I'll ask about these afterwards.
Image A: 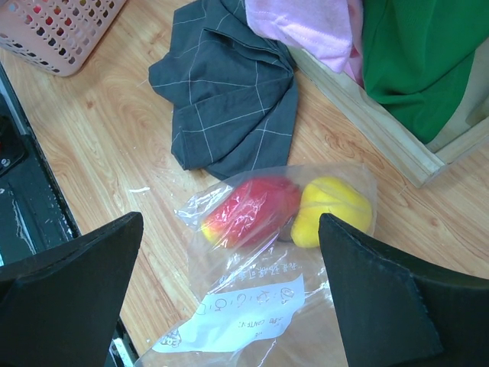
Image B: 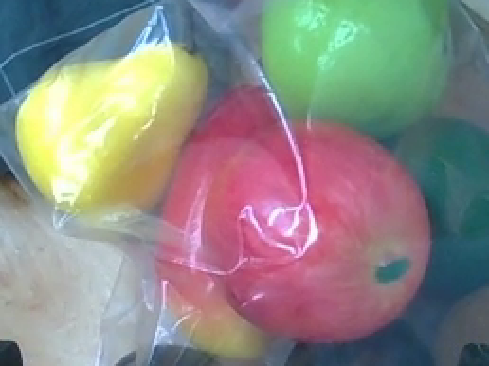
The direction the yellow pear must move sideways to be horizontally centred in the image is right.
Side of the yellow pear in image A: right.
